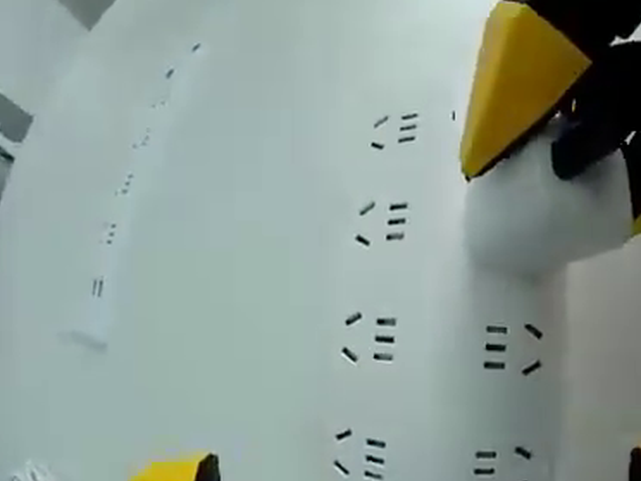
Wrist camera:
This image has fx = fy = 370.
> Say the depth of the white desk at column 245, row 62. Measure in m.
0.268 meters
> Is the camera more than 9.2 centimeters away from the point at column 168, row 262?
Yes
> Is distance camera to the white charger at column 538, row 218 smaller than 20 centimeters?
Yes
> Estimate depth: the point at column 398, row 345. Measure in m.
0.122 meters
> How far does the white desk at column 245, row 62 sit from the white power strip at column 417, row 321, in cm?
24.7 centimeters
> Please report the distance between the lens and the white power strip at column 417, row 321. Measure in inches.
4.8 inches
